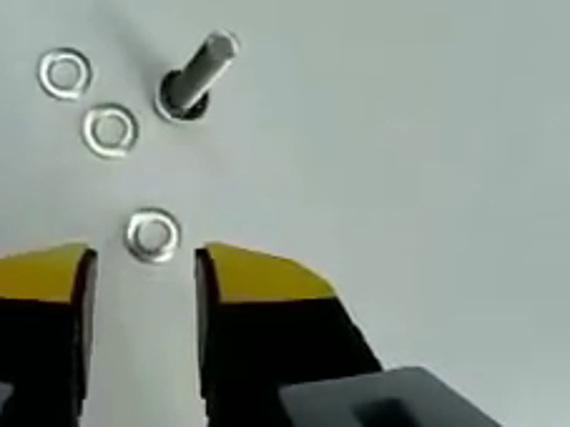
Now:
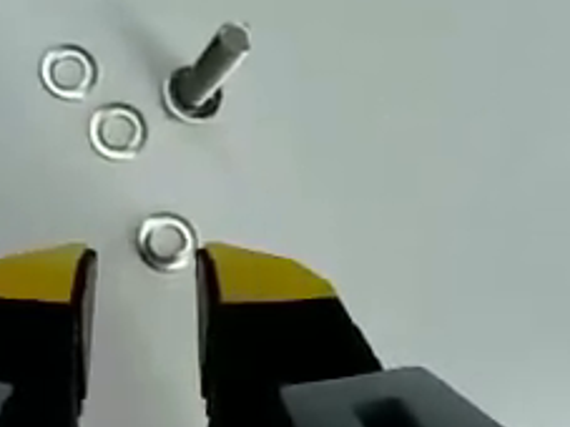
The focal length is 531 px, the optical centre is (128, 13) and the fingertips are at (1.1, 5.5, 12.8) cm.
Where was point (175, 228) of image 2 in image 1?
[162, 222]
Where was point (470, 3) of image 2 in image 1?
[455, 15]
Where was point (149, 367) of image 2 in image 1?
[134, 364]
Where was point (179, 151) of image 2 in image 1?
[169, 151]
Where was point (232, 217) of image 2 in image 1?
[223, 216]
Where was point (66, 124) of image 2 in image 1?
[61, 123]
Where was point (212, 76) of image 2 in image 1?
[200, 80]
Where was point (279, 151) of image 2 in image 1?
[264, 153]
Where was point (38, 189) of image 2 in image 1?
[33, 187]
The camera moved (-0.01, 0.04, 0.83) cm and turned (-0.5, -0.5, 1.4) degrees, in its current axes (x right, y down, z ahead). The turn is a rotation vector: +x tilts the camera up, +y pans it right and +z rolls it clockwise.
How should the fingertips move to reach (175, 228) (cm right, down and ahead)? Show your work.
In image 1: (162, 222)
Lens distortion: too large to triangulate
Estimated depth ≈ 16.2 cm
Right of the camera ≈ 1.5 cm
Down from the camera ≈ 7.0 cm
Offset = (right, down, depth) - fingertips = (1.5, 7.0, 16.2) - (1.1, 5.5, 12.8) = (0.4, 1.5, 3.4) cm
If I closed now, would that point be between the fingertips? no
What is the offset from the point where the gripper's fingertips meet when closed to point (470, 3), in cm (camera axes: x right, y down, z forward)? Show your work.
In image 1: (455, 15)
Lens distortion: too large to triangulate
Estimated depth ≈ 20.6 cm
Right of the camera ≈ 15.6 cm
Down from the camera ≈ -0.4 cm
Offset = (right, down, depth) - fingertips = (15.6, -0.4, 20.6) - (1.1, 5.5, 12.8) = (14.5, -5.9, 7.8) cm
If I closed now, would that point be between the fingertips? no
